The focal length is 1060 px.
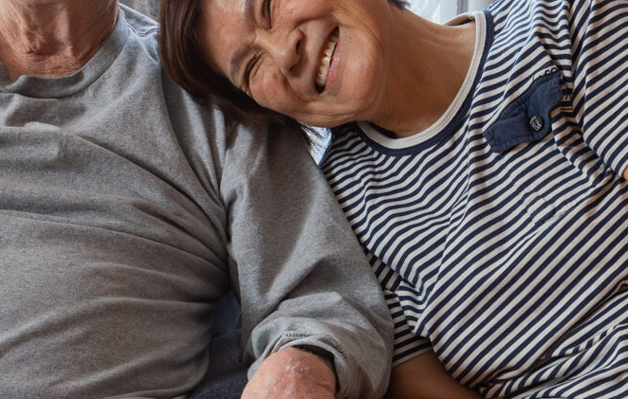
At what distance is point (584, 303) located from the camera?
125cm

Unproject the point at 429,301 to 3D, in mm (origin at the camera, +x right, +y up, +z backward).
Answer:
(141, -125, -1308)

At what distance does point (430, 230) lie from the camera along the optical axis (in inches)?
52.1

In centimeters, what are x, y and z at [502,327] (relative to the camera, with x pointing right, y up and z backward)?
(23, -15, -128)

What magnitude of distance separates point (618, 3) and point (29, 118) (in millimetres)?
768

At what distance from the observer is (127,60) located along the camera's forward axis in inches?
57.3

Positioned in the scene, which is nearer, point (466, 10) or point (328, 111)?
point (328, 111)

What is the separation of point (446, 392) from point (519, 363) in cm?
10

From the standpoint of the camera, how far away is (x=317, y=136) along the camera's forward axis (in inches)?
65.5

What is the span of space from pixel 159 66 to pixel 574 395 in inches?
27.5

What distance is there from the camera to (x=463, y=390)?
1.33 meters

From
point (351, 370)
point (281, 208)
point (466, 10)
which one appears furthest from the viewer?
point (466, 10)

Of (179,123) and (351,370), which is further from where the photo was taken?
(179,123)

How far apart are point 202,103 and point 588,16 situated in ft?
1.69

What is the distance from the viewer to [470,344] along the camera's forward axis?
1.29 meters

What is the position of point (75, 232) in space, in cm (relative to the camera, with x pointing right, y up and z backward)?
(-29, -4, -130)

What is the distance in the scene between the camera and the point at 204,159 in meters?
1.40

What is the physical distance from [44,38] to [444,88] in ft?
1.81

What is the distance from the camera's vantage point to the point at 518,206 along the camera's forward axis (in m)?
1.29

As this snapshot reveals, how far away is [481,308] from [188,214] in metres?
0.39

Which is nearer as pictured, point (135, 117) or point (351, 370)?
point (351, 370)

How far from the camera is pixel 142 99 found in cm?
141

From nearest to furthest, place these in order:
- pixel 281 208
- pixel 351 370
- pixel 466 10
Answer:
1. pixel 351 370
2. pixel 281 208
3. pixel 466 10
